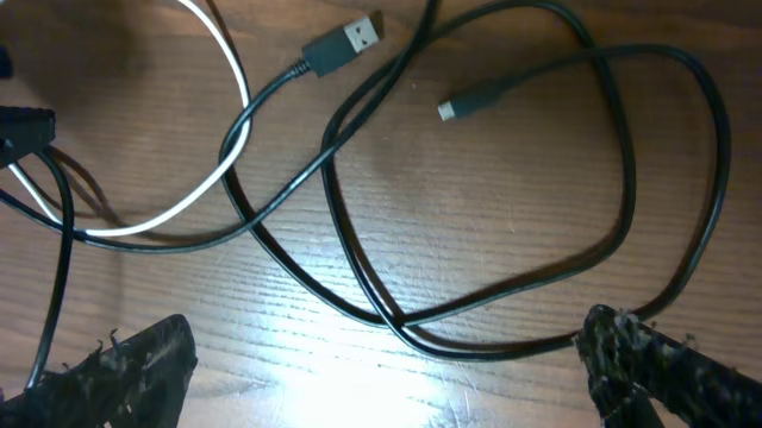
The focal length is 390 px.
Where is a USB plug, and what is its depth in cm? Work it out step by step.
Pixel: (337, 48)
Edge pixels: (336, 30), (352, 59)
Size in the image = sqrt((352 - 336)**2 + (59 - 30)**2) = 33 px
Actual size ~ 1.4 cm
Distance = focal length * actual size / size in the image = 390 * 1.4 / 33 = 16.5 cm
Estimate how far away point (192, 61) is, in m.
0.19
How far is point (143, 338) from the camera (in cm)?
8.0
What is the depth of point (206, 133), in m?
0.20
